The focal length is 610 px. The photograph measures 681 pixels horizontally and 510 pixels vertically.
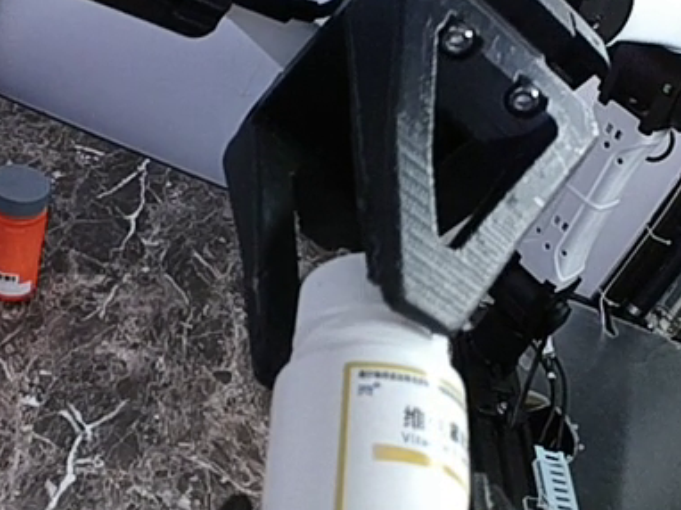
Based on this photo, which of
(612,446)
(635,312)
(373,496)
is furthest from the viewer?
(635,312)

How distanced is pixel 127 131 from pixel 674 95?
656mm

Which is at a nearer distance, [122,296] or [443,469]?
[443,469]

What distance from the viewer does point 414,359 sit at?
0.313 feet

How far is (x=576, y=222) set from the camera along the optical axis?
532mm

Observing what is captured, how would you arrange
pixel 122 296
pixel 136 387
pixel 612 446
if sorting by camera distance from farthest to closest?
pixel 612 446 → pixel 122 296 → pixel 136 387

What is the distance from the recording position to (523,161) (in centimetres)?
13.0

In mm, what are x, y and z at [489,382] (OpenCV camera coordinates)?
(161, 140, 645)

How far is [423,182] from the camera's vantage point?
0.11m

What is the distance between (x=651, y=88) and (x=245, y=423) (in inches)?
17.02

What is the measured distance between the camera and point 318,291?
112mm

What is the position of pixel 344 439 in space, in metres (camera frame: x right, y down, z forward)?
(0.001, 0.026, 0.085)

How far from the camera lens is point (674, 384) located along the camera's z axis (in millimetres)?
825

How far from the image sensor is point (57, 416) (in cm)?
41.8

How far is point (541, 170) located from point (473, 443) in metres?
0.50

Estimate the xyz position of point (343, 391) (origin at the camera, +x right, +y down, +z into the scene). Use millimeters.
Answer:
(0, 21, 91)

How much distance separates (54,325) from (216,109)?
1.242ft

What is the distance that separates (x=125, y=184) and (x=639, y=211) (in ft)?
2.31

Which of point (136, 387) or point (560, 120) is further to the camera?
point (136, 387)

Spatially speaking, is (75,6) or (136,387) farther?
(75,6)

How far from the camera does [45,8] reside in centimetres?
68.7

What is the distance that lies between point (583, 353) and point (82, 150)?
0.70 metres

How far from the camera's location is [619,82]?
18.04 inches
